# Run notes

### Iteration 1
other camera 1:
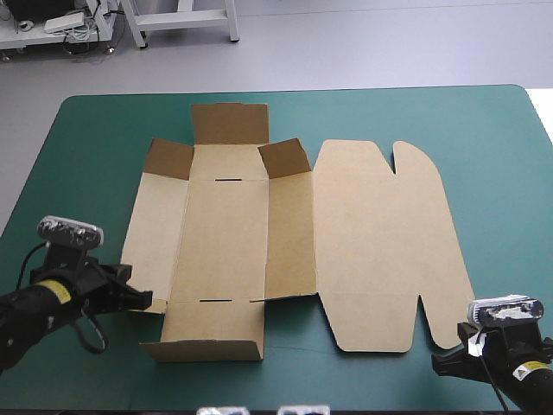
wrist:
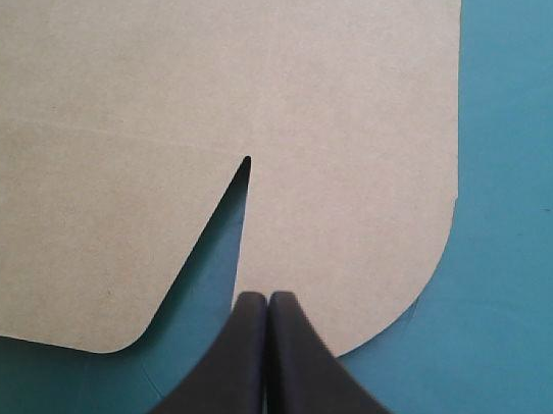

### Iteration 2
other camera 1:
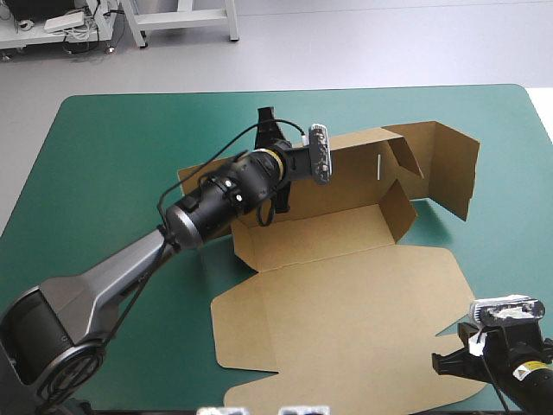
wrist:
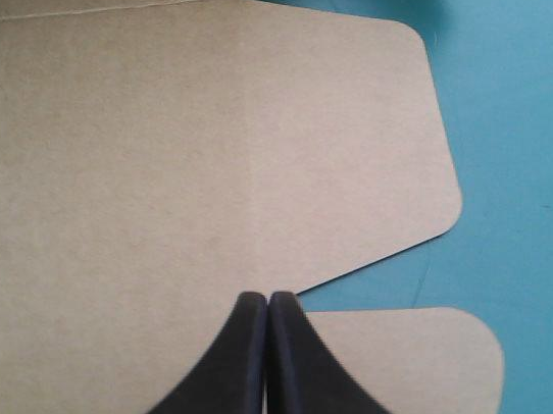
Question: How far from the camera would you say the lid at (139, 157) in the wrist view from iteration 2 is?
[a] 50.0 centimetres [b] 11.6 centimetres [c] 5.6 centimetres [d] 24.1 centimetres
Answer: [d] 24.1 centimetres

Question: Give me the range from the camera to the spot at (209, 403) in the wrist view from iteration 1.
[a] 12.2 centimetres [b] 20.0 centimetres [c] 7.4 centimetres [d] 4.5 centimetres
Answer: [c] 7.4 centimetres

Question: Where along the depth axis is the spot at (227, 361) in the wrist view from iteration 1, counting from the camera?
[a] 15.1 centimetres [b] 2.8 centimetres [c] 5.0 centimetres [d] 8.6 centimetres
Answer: [d] 8.6 centimetres

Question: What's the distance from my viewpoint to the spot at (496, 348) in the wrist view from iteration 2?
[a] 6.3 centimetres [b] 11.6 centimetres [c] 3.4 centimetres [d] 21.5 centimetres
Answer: [d] 21.5 centimetres

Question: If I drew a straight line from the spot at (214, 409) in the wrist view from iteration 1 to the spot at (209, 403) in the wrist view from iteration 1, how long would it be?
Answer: 0.2 centimetres.

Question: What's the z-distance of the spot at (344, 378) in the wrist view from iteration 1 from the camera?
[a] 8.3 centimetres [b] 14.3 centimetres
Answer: [a] 8.3 centimetres

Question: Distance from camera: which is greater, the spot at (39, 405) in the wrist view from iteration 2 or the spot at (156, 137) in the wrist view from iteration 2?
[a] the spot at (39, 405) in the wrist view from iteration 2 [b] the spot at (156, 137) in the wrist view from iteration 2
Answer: [b] the spot at (156, 137) in the wrist view from iteration 2

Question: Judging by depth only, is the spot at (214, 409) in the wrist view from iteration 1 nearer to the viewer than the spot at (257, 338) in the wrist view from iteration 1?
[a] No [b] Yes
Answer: [b] Yes

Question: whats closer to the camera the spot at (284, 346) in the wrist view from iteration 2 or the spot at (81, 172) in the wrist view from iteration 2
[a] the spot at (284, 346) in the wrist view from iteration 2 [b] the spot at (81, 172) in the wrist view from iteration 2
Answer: [a] the spot at (284, 346) in the wrist view from iteration 2

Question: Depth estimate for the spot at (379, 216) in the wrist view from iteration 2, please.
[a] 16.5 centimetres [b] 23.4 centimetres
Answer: [b] 23.4 centimetres

